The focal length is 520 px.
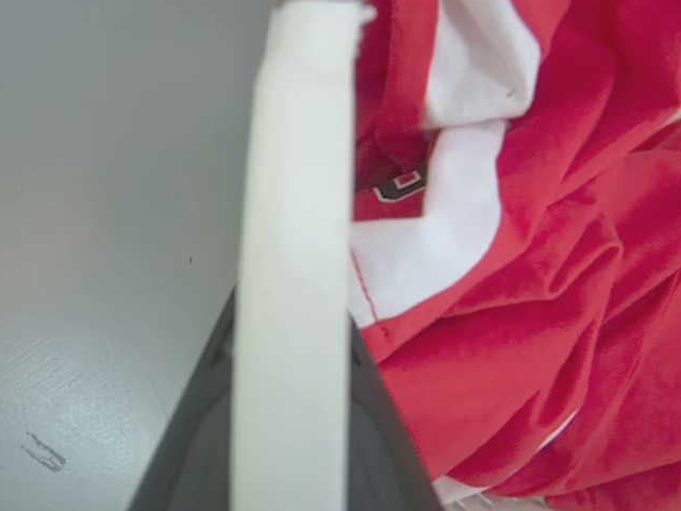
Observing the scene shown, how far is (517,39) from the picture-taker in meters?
0.10

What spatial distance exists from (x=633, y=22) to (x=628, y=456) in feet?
0.44

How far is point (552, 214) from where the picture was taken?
0.407ft

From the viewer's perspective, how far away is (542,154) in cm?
12.0

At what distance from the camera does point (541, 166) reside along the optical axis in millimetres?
118

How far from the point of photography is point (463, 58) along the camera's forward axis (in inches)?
4.24

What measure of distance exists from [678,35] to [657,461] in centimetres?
13.2

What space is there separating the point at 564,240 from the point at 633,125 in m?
0.03

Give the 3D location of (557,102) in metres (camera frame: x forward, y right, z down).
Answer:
(0.130, 0.050, -0.036)

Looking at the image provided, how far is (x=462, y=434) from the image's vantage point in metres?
0.14

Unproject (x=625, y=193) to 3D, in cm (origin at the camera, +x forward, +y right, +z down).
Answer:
(18.1, 9.1, -2.0)

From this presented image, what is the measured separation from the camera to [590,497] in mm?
197

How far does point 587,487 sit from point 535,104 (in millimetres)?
143

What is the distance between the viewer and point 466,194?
107mm

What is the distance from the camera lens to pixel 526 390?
137 mm

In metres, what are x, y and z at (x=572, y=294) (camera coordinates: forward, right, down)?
(0.135, 0.056, 0.009)
